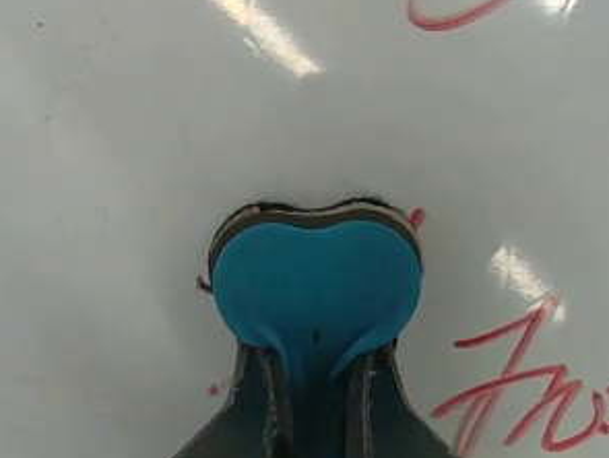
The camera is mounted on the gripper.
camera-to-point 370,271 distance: 0.13 metres
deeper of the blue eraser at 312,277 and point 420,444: the blue eraser at 312,277
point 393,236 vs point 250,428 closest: point 250,428
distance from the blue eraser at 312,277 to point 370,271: 0.01 metres
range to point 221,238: 0.14 metres
